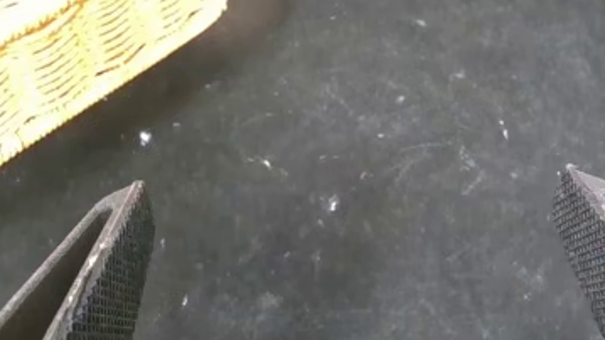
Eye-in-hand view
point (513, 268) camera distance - 9.6 in
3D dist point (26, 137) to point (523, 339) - 9.1 in
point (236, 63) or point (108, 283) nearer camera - point (108, 283)
